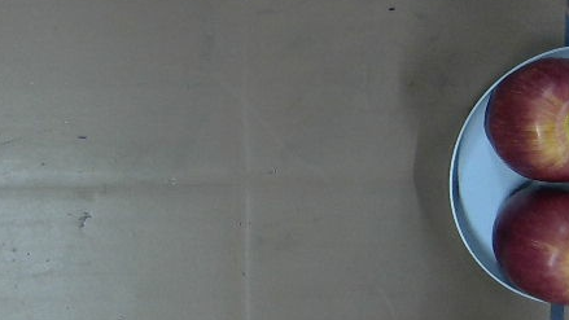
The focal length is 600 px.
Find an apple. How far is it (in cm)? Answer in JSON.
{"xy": [550, 117], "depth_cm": 36.2}
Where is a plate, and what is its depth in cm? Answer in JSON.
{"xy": [482, 182], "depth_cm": 42.9}
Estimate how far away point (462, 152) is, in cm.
42.7
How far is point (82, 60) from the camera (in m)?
0.433
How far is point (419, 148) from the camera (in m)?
0.435
